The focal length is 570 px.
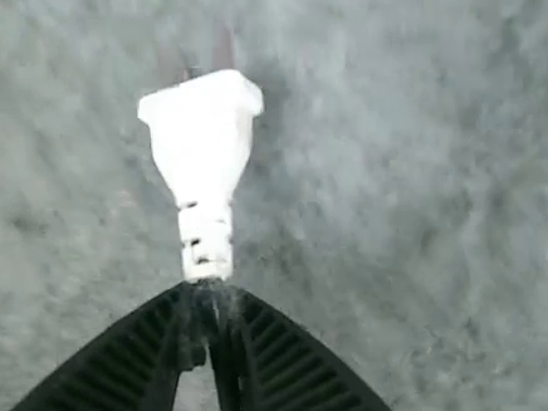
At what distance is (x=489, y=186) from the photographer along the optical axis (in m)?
0.160

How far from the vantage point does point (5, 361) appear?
14.5cm

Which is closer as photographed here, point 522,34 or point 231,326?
point 231,326

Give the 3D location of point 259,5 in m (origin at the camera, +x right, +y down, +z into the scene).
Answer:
(-0.003, -0.045, 0.129)

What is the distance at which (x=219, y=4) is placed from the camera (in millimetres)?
127

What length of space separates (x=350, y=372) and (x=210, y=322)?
33mm

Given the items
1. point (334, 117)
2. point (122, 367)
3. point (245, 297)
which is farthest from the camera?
point (334, 117)

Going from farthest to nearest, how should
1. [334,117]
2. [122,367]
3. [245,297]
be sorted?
[334,117] → [245,297] → [122,367]

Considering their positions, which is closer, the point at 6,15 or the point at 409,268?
the point at 6,15

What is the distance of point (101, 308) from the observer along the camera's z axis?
146 millimetres

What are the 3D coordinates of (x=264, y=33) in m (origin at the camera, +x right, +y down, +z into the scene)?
(-0.002, -0.040, 0.131)

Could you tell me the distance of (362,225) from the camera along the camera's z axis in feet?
0.508

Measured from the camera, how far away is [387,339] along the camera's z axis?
170mm

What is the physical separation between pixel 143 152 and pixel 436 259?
0.284 ft

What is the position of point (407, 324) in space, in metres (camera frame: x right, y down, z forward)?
(0.039, 0.035, 0.170)

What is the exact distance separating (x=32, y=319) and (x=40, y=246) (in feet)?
0.068

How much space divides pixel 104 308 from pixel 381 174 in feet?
0.263

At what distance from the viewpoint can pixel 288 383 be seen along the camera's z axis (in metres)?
0.099

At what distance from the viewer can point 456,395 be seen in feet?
0.604

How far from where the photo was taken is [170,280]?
0.147 meters

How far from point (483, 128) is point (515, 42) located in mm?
22

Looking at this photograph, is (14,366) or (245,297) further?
(14,366)

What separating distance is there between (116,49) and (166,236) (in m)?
0.047
